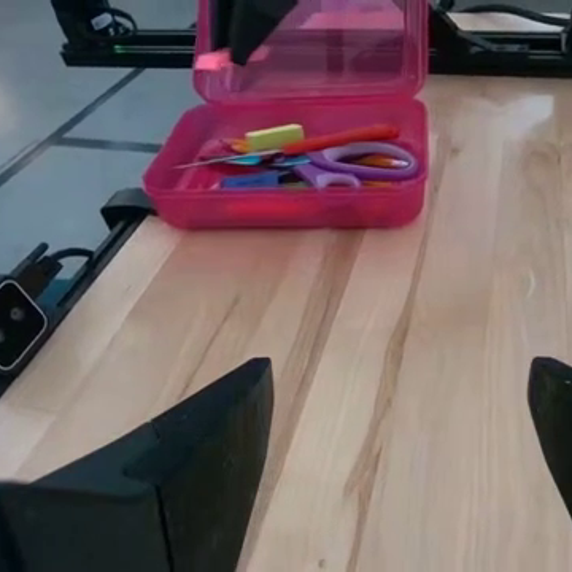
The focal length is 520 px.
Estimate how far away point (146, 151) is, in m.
2.150
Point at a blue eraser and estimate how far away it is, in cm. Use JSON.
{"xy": [261, 180], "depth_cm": 41.1}
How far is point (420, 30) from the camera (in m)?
0.458
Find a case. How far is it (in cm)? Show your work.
Pixel: (332, 78)
Edge pixels: (182, 114), (426, 112)
Size in pixels = √((426 - 182)² + (114 - 112)²) = 244 px
Physical size ≈ 21.7 cm
Distance = focal length × physical size / size in pixels = 520 × 21.7 / 244 = 46.2 cm
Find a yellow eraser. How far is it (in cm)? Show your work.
Pixel: (264, 140)
Edge pixels: (246, 143), (302, 132)
Size in pixels = √((302 - 246)² + (143 - 132)²) = 57 px
Physical size ≈ 5.0 cm
Distance = focal length × physical size / size in pixels = 520 × 5.0 / 57 = 45.6 cm
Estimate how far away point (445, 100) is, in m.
0.515
